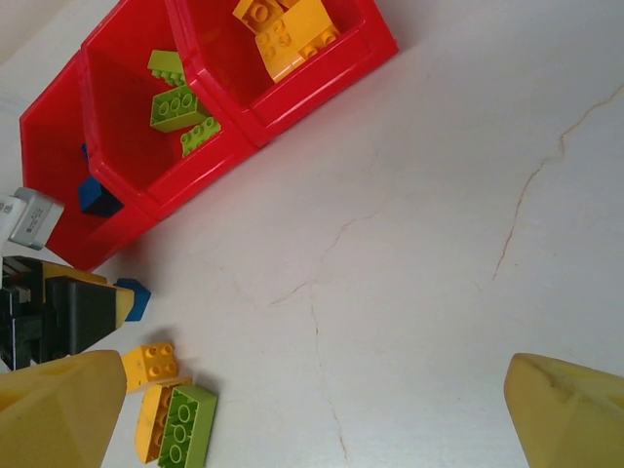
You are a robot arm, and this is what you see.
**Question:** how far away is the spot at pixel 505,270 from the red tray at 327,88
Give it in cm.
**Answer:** The vector from the red tray at 327,88 to the spot at pixel 505,270 has a length of 16.3 centimetres.

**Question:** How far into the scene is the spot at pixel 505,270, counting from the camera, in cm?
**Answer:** Seen from the camera, the spot at pixel 505,270 lies at a depth of 21.8 centimetres.

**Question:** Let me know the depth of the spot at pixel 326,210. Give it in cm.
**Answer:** From where the picture was taken, the spot at pixel 326,210 is about 28.6 centimetres away.

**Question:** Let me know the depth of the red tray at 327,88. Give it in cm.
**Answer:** From the lens, the red tray at 327,88 is about 26.3 centimetres away.

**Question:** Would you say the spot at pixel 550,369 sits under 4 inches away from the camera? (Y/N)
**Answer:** Y

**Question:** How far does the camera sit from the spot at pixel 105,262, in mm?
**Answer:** The distance between the lens and the spot at pixel 105,262 is 424 millimetres.

